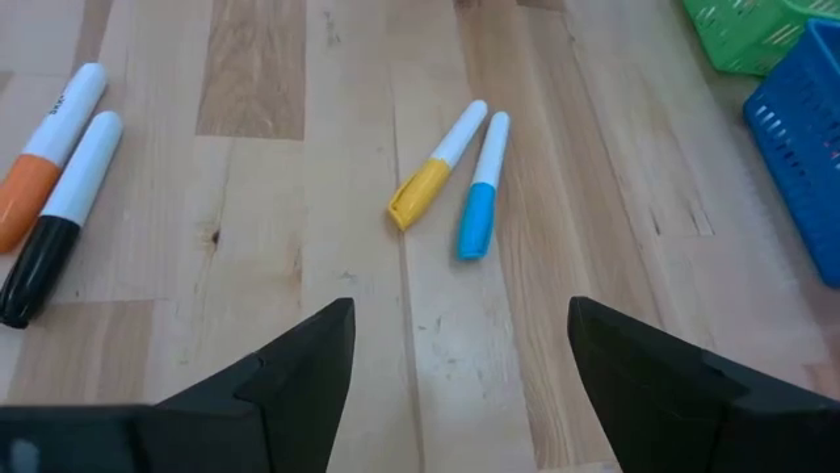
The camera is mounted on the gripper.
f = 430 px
Q: To center the gripper's aim on the orange-capped marker seen at <33, 175>, which vertical direction in the camera picture? Reply in plain English.
A: Up, as the camera sees it.
Q: Compute the distance along the gripper's forward axis from the finger tips to the yellow-capped marker seen at <415, 195>. (in centimeters) Reply in plain English.
A: 8.7 cm more.
Q: Which side would I find the black-capped marker seen at <47, 248> on relative to my fingers, left or right? Reply in plain English.
A: Looks like left.
Q: does the tool need to go right to center on the orange-capped marker seen at <33, 175>
Return a boolean.
A: False
